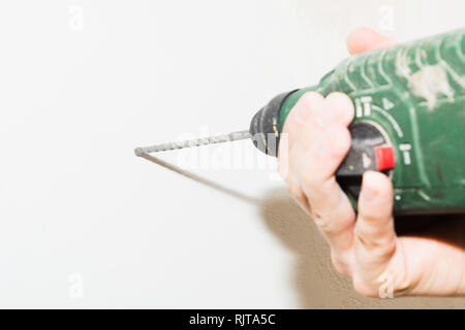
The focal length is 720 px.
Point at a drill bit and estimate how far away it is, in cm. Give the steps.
Location: (193, 142)
Endpoints: (134, 152), (249, 134)
Size in the image = √((249 − 134)² + (152 − 134)²) = 116 px
Physical size ≈ 8.5 cm
Distance = focal length × physical size ÷ size in the image = 720 × 8.5 ÷ 116 = 52.8 cm
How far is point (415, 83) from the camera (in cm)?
41.6
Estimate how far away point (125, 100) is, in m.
0.593
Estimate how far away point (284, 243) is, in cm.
67.3
